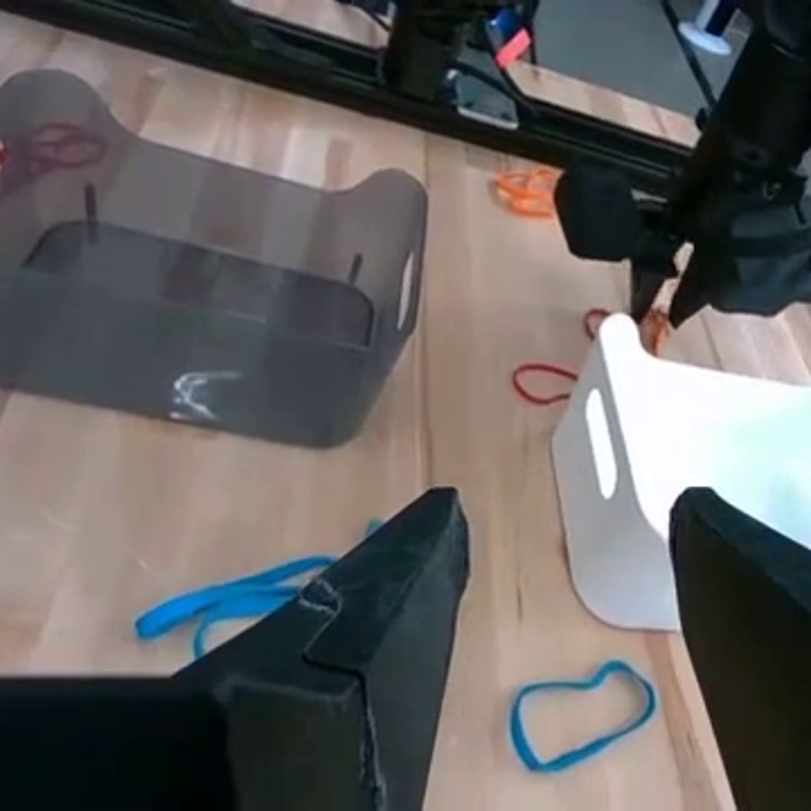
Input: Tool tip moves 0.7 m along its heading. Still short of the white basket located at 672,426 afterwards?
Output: no
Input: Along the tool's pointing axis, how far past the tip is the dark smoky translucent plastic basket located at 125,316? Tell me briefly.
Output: About 0.178 m.
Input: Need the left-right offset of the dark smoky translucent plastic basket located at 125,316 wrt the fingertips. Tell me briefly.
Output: Looks like 0.160 m left.
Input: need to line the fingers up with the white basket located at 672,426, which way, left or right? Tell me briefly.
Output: Looks like right.
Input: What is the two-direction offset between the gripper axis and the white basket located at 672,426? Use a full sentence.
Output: It's 0.083 m right and 0.111 m down in the gripper's frame.
